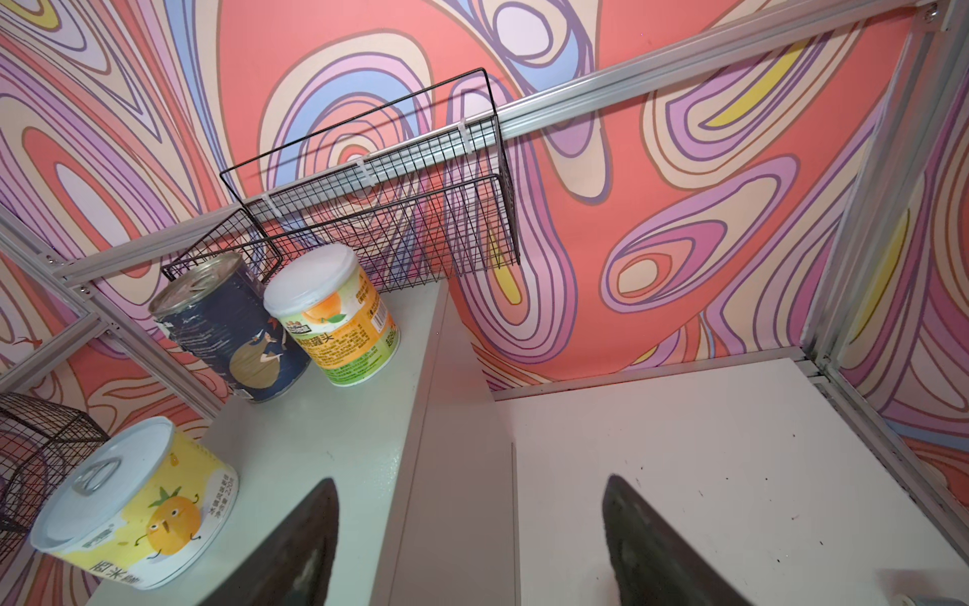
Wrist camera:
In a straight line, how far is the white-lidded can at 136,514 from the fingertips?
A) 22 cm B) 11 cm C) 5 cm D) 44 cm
A
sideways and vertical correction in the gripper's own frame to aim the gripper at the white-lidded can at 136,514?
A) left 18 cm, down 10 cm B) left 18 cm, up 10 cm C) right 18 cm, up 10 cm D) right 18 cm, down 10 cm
A
